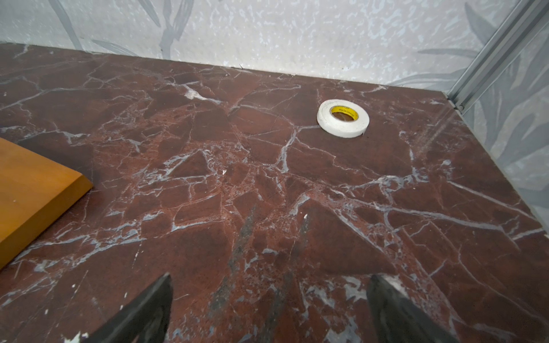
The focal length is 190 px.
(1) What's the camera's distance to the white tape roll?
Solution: 29.3 cm.
